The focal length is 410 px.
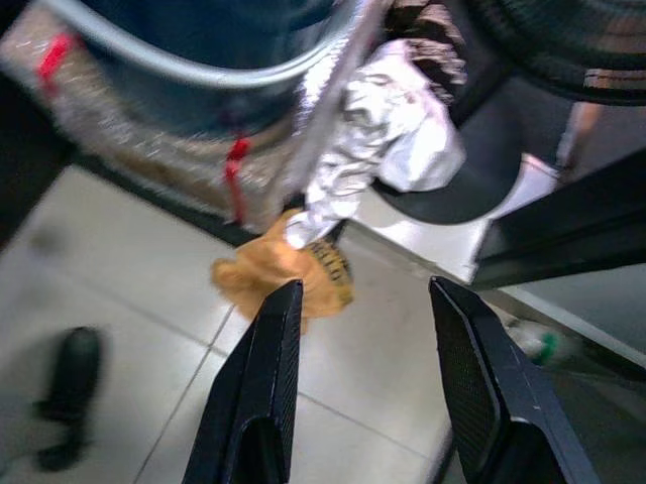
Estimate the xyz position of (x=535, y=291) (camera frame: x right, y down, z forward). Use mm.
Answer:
(334, 81, 638)

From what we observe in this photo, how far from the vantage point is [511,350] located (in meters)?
0.08

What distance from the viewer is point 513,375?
73mm

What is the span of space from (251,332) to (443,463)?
28.44 inches

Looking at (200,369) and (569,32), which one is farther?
(200,369)

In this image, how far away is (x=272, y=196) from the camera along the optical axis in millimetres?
500

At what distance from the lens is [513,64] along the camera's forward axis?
42.1cm

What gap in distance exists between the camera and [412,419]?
27.91 inches

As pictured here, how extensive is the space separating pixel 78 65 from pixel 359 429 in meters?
0.66

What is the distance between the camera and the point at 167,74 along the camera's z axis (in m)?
0.26

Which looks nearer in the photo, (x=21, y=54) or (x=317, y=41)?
(x=317, y=41)

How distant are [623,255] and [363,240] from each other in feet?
1.24

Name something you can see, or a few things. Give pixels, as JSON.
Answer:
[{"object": "orange cloth", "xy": [294, 272]}]

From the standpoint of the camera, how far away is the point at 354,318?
0.71 meters

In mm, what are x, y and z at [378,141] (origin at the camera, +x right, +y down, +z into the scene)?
(81, -149, 611)

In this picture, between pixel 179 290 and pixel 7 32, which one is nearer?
pixel 7 32

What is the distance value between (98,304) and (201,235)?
0.19m

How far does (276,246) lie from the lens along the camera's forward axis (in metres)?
0.64
